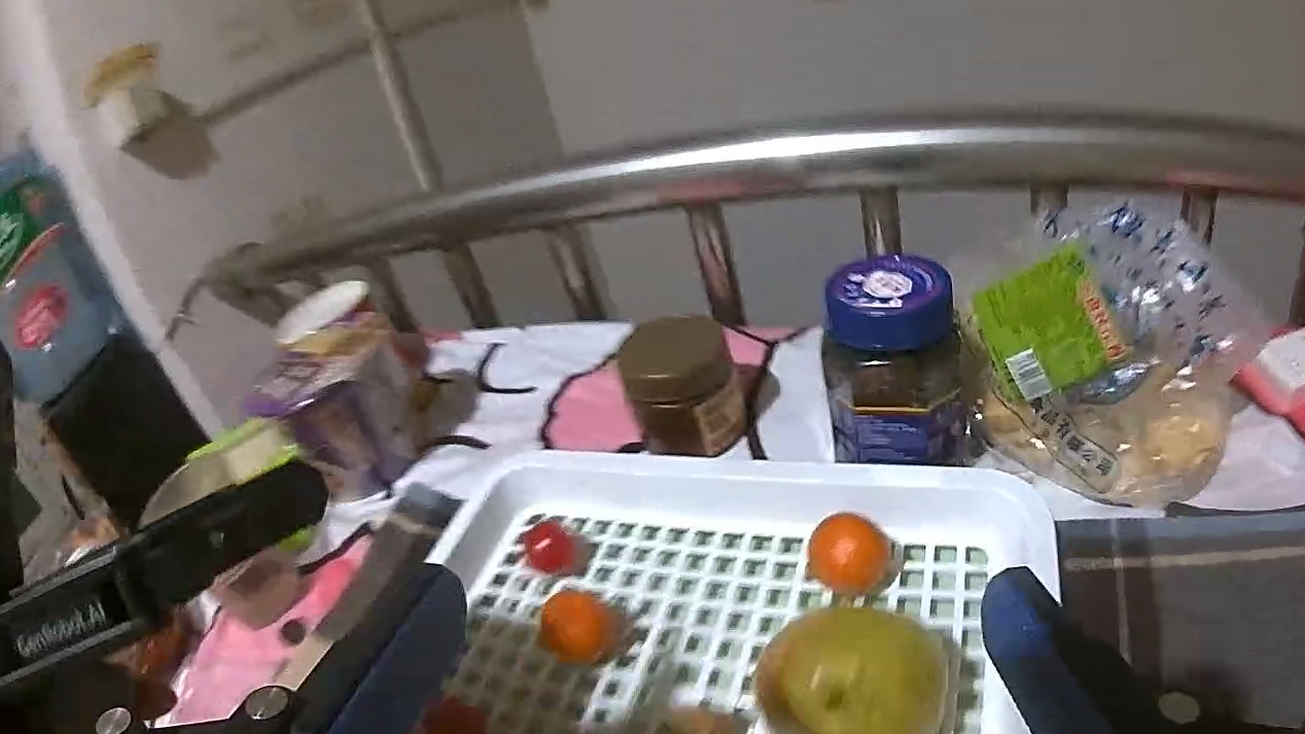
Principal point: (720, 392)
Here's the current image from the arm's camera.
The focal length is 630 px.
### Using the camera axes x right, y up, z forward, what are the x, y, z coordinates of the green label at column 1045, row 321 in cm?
(16.2, 3.3, 28.3)

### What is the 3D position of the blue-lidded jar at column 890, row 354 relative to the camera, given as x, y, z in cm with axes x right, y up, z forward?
(8.0, 1.6, 28.4)

